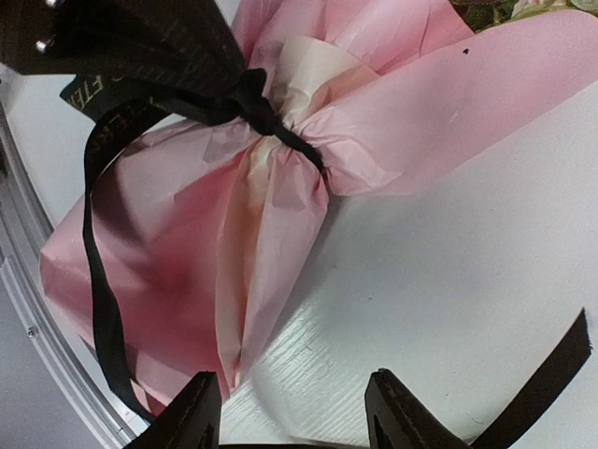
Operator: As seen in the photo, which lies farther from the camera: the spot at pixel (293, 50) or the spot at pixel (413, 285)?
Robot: spot at pixel (413, 285)
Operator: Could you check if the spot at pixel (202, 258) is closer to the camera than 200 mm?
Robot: Yep.
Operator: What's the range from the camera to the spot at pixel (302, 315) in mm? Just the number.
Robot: 191
